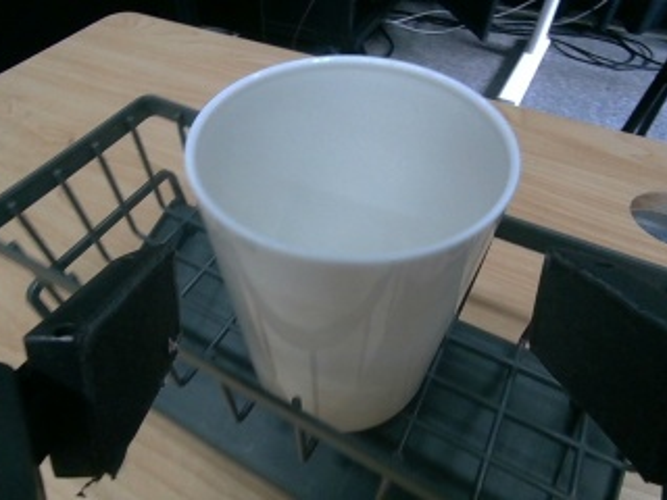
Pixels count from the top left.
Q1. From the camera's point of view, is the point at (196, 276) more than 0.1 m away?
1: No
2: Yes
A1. 2

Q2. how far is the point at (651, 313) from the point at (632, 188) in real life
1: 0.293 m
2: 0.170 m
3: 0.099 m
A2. 1

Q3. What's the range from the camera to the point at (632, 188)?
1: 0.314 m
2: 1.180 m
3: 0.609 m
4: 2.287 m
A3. 1

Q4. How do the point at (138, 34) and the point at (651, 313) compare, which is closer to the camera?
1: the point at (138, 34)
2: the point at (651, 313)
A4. 2

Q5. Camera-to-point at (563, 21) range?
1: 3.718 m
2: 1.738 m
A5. 2

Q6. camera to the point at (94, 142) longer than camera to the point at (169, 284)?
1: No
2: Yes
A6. 2

